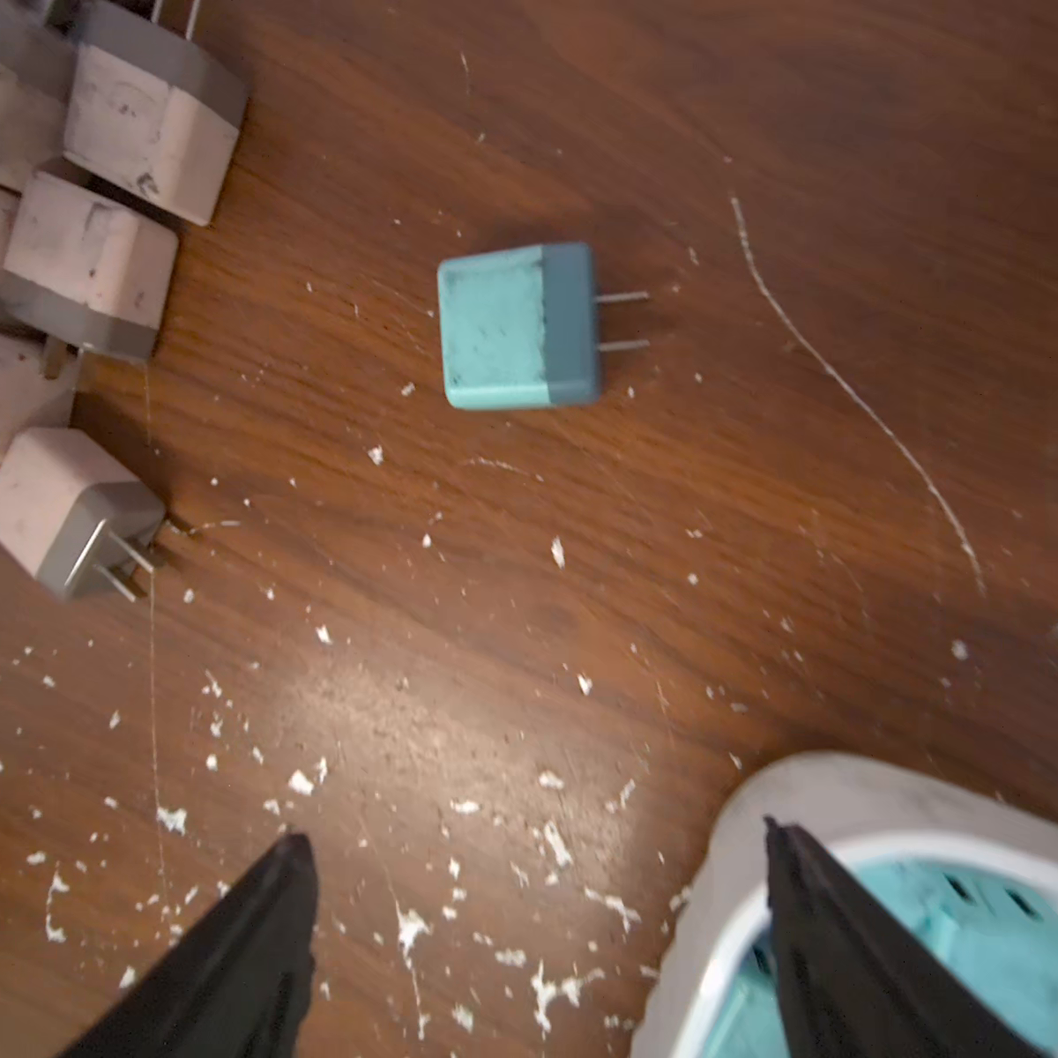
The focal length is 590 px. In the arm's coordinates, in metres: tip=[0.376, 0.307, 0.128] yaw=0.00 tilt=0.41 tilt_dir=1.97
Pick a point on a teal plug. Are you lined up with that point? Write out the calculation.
Teal plug: at (521, 328)
Where the gripper would land: (562, 658)
Gap right in the image ≈ -0.010 m
Gap up in the image ≈ 0.097 m
Image right, in the arm's axes = (cos(yaw), sin(yaw)) = (cos(0.00), sin(0.00)) = (1.000, 0.000)
Image up, in the arm's axes = (-sin(yaw), cos(yaw)) = (0.000, 1.000)
Move = gap right × image right + gap up × image up = -0.010 × (1.000, 0.000) + 0.097 × (0.000, 1.000) = (-0.010, 0.097) m
Goal = tip + move = (0.376, 0.307) + (-0.010, 0.097) = (0.366, 0.404) m
Distance to move = √((-0.010)² + 0.097²) = 0.098 m
Lined up (within 0.02 m)? 0.098 ≥ 0.02, so no
